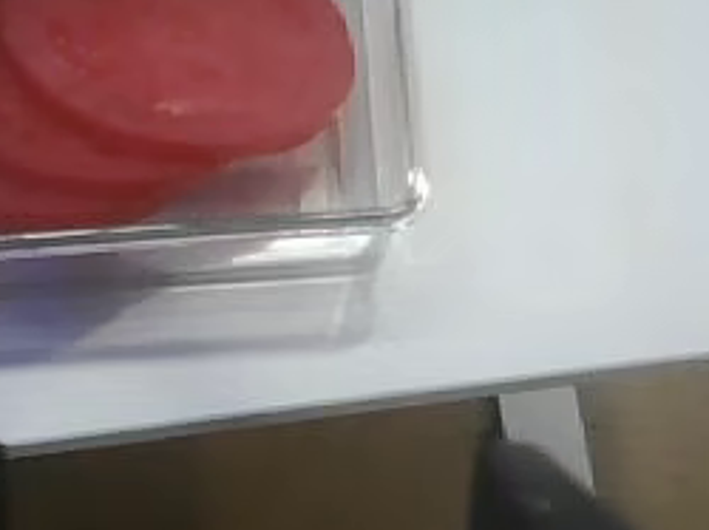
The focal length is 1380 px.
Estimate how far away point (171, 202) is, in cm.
30.8
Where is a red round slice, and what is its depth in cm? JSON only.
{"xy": [197, 46], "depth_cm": 32.1}
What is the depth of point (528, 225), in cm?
33.9
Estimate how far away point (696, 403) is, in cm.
108.2
